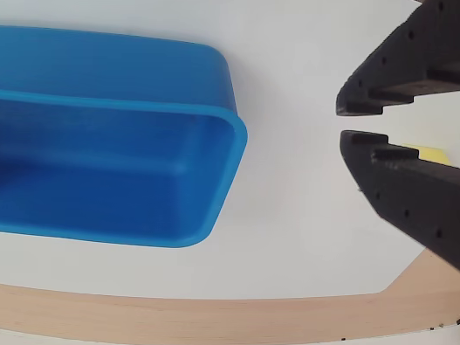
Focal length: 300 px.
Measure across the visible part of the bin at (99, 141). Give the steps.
True span ~ 15.4 cm
Edges: (93, 241), (111, 34)
Span in pixels = sqrt((111 - 93)**2 + (241 - 34)**2) = 208 px
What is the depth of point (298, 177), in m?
0.304
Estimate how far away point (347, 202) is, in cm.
32.4
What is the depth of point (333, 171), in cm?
30.0
